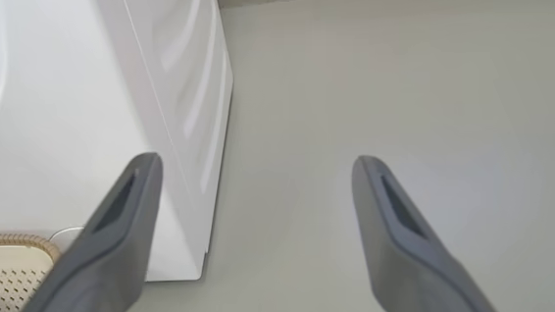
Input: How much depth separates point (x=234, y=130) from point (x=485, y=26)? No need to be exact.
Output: Looks like 0.13 m.
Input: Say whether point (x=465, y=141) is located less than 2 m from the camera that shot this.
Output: yes
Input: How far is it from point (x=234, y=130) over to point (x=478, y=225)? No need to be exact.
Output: Looks like 0.37 m.
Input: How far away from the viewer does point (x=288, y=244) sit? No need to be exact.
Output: Somewhere near 0.62 m.
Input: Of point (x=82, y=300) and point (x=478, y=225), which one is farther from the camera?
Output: point (x=478, y=225)
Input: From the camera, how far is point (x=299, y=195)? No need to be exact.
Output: Roughly 0.68 m from the viewpoint.
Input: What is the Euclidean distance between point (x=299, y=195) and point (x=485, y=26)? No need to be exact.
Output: About 0.52 m, straight-line.
